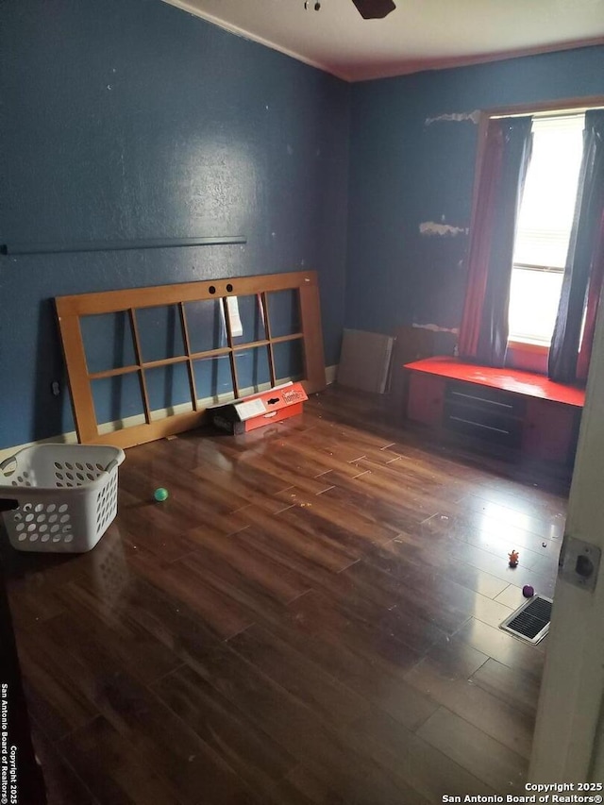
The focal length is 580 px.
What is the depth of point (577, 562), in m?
0.69
